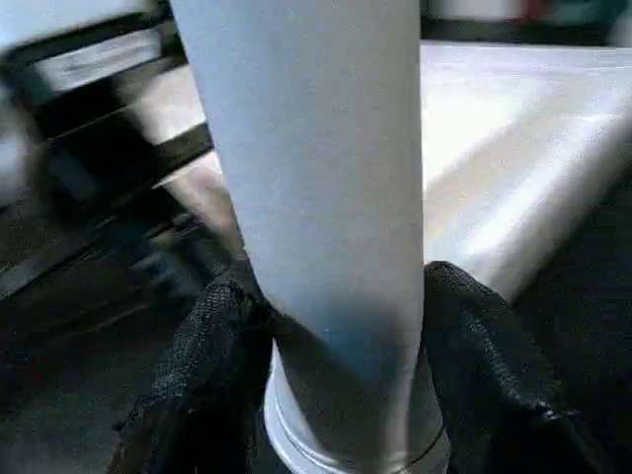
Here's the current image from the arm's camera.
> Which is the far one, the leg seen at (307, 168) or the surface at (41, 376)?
the surface at (41, 376)
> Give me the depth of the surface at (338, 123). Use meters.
0.056 m
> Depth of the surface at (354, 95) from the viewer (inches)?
2.1 in
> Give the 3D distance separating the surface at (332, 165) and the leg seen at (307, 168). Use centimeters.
0.4 cm
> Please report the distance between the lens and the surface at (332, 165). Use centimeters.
5.9 cm
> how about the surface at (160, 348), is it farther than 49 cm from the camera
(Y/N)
N
